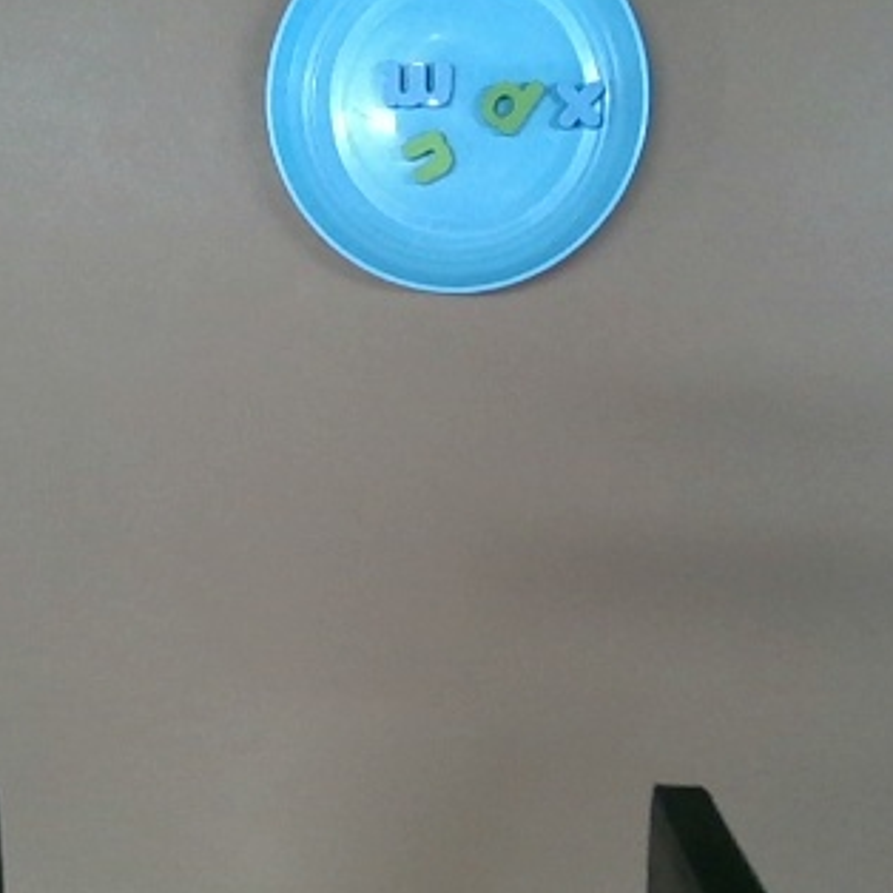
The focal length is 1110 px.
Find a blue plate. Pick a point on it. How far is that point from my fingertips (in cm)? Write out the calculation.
Where the fingertips would meet: at (323, 847), depth ≈ 16.4 cm
Blue plate: at (456, 98), depth ≈ 58.9 cm
Ahead = object depth - fingertip depth = 58.9 - 16.4 = 42.5 cm
Right of the fingertips ≈ 4.4 cm
Down from the fingertips ≈ -24.0 cm
Distance = sqrt(ahead^2 + right^2 + down^2) = sqrt(42.5^2 + 4.4^2 + (-24.0)^2) = 49.0 cm
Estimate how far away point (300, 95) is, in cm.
58.3
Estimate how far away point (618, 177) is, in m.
0.579
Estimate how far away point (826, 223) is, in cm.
60.0
